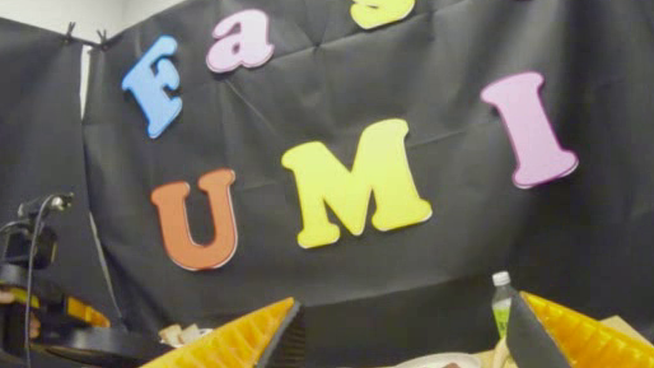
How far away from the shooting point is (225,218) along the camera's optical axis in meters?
1.119

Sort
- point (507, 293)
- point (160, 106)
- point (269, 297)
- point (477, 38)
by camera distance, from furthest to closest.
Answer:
point (160, 106)
point (269, 297)
point (477, 38)
point (507, 293)

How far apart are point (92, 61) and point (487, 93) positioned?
142.5cm

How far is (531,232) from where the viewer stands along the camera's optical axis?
0.852m

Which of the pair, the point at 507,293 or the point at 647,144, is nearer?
the point at 507,293

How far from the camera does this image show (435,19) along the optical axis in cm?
100.3

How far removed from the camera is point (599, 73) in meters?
0.817

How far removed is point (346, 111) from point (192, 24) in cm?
68.8

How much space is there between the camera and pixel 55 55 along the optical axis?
121.0 cm

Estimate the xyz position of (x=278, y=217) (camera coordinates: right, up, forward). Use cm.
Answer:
(-12.9, -9.9, 107.7)

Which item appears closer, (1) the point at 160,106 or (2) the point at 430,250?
(2) the point at 430,250

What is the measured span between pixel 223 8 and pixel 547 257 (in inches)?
50.36

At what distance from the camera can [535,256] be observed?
845 millimetres

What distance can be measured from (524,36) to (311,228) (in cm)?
78.0

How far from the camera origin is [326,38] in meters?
1.102

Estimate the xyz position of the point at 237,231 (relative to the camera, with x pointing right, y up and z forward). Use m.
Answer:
(-0.246, -0.148, 1.104)

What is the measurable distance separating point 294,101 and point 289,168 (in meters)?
0.210

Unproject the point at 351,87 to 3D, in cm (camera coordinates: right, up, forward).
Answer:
(6.2, 28.6, 105.6)

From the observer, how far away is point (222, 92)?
1.187 meters

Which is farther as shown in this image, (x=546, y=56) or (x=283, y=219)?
(x=283, y=219)

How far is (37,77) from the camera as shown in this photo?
1137 millimetres

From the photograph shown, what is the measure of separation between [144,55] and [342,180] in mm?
897

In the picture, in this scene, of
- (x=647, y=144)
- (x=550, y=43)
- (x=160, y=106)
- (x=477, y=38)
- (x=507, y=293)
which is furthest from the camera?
(x=160, y=106)
